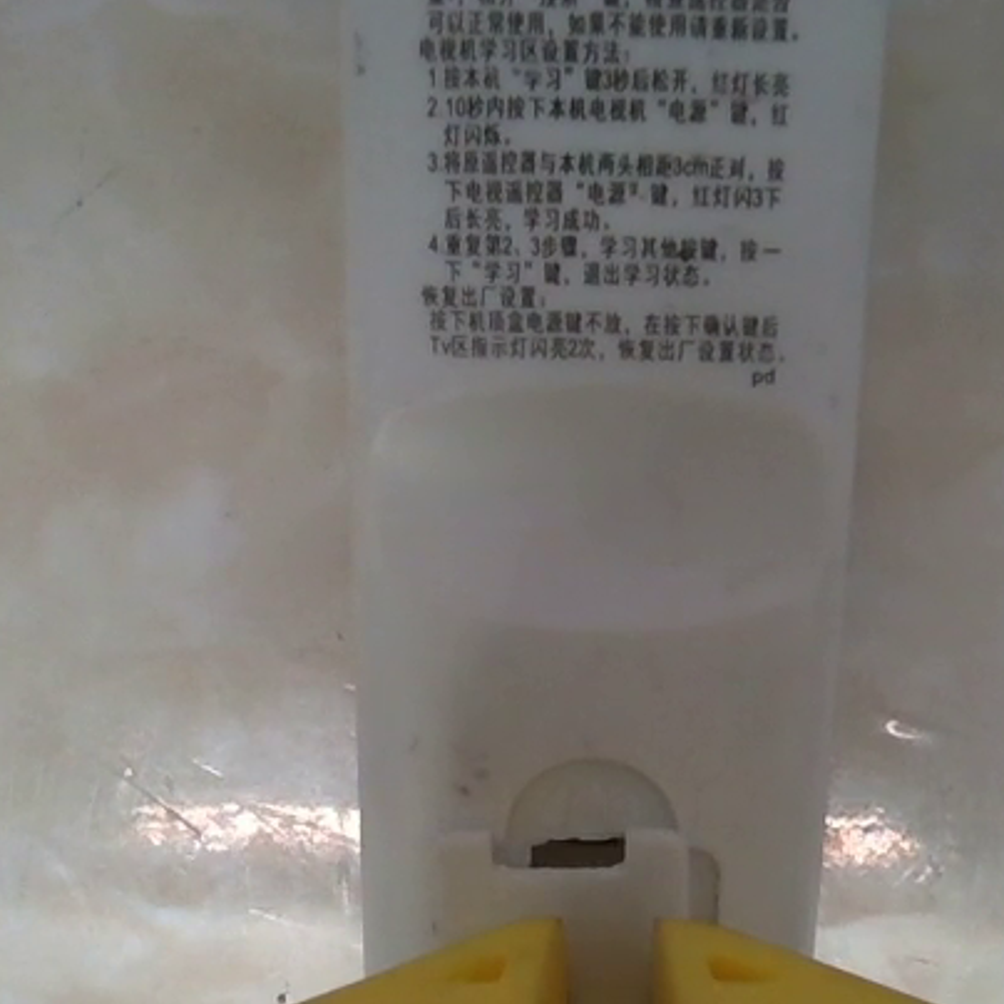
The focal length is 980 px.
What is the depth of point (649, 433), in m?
0.087
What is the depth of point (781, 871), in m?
0.098
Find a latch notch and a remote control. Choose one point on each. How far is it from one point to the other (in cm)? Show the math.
Latch notch: at (587, 823), depth ≈ 9.4 cm
Remote control: at (592, 364), depth ≈ 8.6 cm
Offset in the image plane ≈ 4.2 cm
Depth offset = 9.4 - 8.6 = 0.8 cm
Straight-line distance = √(offset in the image plane² + depth offset²) = √(4.2² + 0.8²) = 4.3 cm
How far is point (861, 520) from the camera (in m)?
0.109
